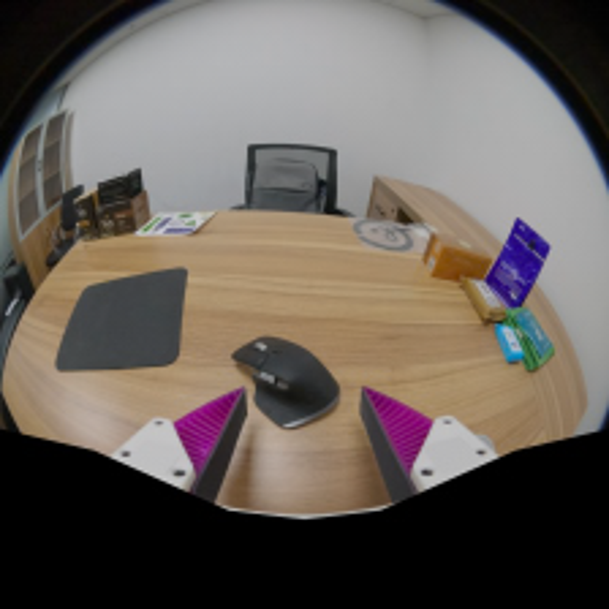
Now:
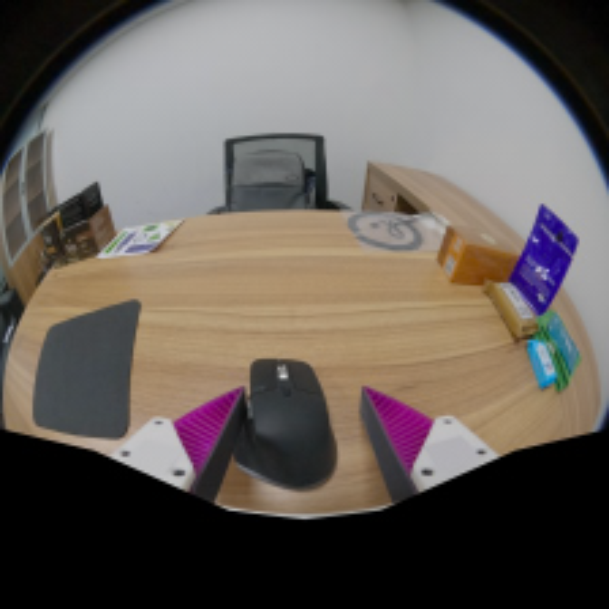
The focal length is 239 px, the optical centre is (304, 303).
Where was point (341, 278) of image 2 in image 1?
[346, 265]
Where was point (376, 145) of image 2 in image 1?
[384, 160]
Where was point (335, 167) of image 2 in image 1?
[344, 178]
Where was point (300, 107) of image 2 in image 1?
[316, 119]
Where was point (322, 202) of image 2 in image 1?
[331, 209]
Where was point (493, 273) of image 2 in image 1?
[468, 271]
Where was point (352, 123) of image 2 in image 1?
[362, 138]
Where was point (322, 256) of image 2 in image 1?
[332, 249]
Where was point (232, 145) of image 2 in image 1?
[254, 150]
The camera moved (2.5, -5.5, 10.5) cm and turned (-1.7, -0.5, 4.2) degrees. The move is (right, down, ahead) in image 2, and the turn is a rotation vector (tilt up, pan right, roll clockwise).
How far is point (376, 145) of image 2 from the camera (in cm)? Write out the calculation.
Same point in image 1: (384, 160)
Lens distortion: too large to triangulate
Depth ≈ 127.5 cm
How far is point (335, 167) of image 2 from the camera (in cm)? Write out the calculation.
Same point in image 1: (344, 178)
Lens distortion: too large to triangulate
Depth ≈ 138.9 cm
